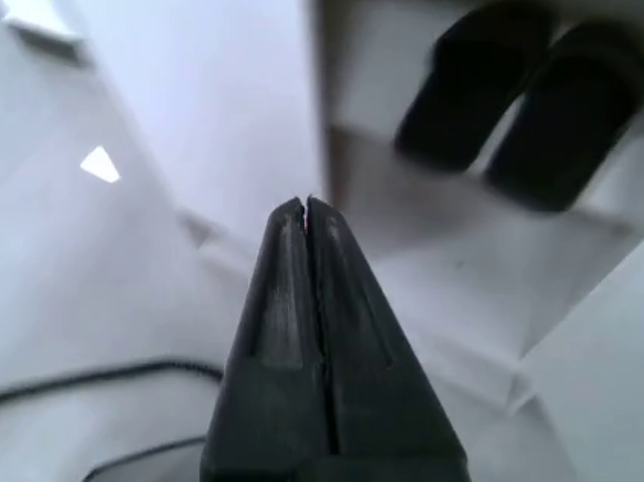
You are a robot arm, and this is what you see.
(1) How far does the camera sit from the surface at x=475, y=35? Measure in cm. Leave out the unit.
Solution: 42.5
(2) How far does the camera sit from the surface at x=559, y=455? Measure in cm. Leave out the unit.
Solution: 62.7
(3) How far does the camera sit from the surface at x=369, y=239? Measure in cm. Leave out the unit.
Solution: 65.1
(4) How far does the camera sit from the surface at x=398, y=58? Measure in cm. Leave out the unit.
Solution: 46.0
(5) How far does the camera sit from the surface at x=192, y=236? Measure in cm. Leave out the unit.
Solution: 81.8
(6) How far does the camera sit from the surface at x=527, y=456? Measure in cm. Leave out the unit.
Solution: 62.6
